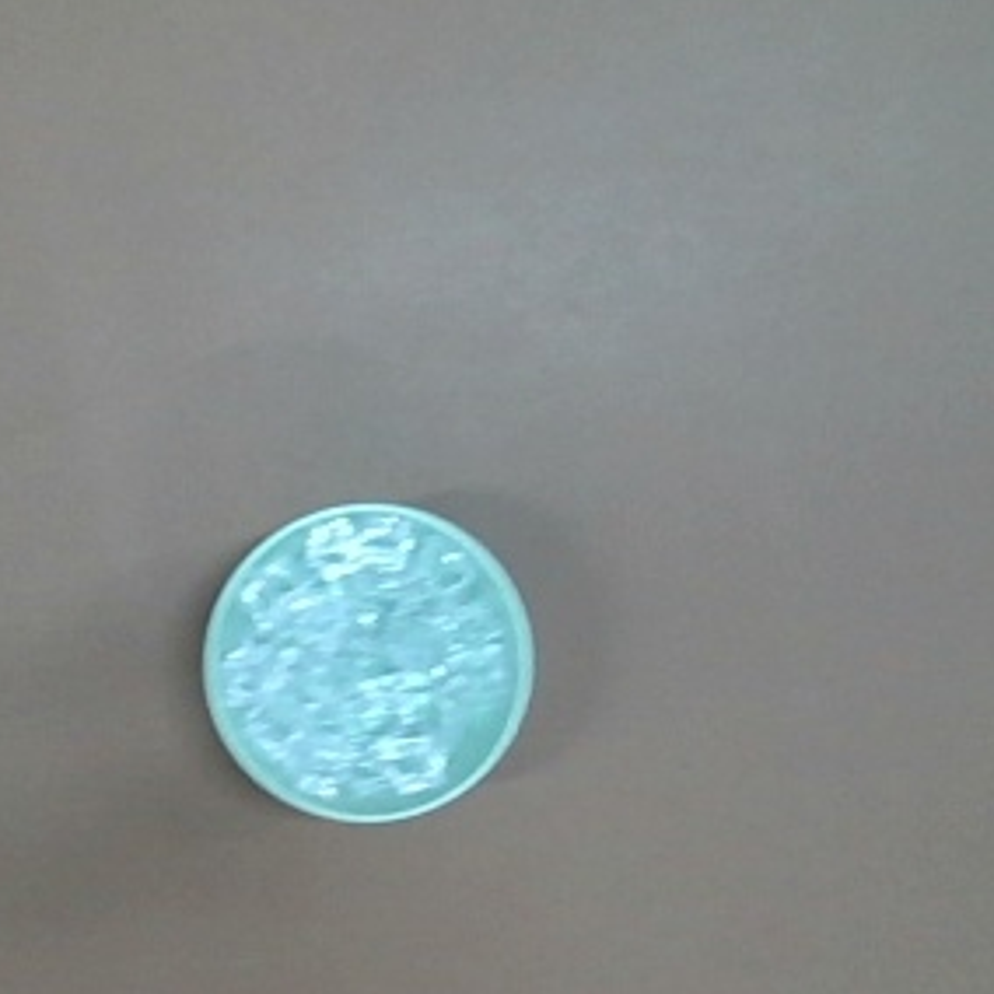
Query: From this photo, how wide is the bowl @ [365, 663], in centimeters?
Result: 13.8cm
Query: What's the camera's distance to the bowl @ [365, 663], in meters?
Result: 0.583m
